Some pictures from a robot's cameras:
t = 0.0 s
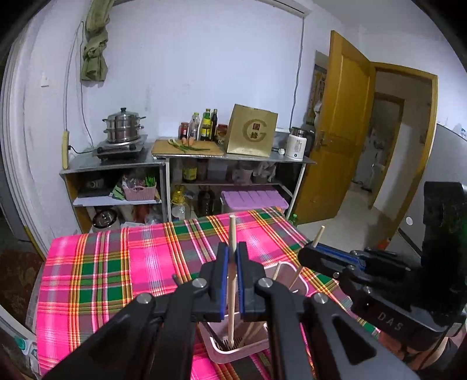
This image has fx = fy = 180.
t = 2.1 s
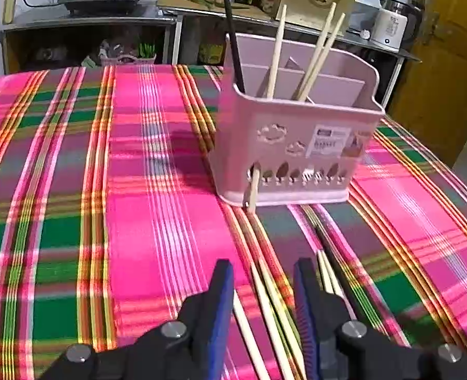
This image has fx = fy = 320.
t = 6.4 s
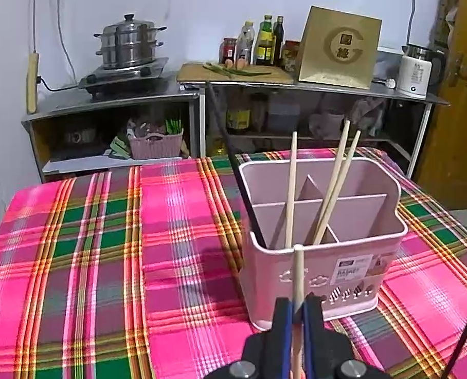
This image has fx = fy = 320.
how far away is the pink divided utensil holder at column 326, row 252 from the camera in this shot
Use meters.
0.25

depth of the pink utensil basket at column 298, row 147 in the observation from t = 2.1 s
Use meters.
0.28

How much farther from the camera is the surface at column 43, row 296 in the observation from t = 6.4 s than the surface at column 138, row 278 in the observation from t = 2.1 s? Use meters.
0.10

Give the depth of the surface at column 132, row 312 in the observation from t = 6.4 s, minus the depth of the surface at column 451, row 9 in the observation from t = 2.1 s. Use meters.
-0.82

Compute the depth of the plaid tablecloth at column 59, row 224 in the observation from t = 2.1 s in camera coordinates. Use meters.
0.25

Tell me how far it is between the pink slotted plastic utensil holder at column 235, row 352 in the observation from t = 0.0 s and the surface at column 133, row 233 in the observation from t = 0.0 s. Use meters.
0.40

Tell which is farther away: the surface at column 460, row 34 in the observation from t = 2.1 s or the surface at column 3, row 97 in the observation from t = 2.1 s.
surface at column 460, row 34 in the observation from t = 2.1 s

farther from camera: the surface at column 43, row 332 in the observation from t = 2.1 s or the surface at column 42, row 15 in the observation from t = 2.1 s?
surface at column 42, row 15 in the observation from t = 2.1 s

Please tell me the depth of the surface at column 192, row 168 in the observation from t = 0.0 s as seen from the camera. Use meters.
1.38

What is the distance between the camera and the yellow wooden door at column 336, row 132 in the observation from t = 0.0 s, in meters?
1.31

